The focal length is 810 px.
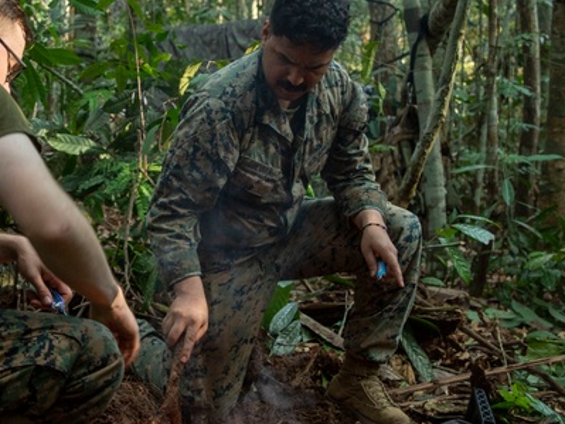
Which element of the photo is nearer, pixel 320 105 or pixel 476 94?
pixel 320 105

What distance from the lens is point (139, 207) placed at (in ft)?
12.7

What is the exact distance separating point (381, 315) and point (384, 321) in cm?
2

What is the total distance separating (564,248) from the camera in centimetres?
490

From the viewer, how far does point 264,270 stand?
3.44m

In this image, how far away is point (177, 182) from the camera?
3133mm

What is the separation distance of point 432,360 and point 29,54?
7.66ft

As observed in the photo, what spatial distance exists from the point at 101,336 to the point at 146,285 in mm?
1687

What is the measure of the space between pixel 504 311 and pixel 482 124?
268 centimetres

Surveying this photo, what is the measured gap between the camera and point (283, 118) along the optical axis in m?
3.36

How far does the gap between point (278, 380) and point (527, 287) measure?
6.25 ft

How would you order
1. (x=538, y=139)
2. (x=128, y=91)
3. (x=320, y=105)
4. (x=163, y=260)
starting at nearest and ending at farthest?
(x=163, y=260) < (x=320, y=105) < (x=128, y=91) < (x=538, y=139)

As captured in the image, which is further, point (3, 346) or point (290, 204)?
point (290, 204)

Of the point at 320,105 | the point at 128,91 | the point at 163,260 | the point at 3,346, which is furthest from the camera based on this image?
the point at 128,91

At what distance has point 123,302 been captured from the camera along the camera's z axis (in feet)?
6.92

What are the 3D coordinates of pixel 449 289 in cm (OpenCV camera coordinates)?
(84, 40, 435)

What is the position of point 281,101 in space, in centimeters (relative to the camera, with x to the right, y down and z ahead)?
(-1, -45, 331)

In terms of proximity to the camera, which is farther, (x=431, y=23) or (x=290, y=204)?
(x=431, y=23)

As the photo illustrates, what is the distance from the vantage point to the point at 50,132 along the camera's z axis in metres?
3.61

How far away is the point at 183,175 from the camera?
3.14 meters

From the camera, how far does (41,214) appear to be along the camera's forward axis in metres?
1.74

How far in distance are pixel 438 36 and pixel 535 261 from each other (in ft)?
4.68

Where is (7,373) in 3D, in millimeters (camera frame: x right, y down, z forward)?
(-673, 397, 1917)
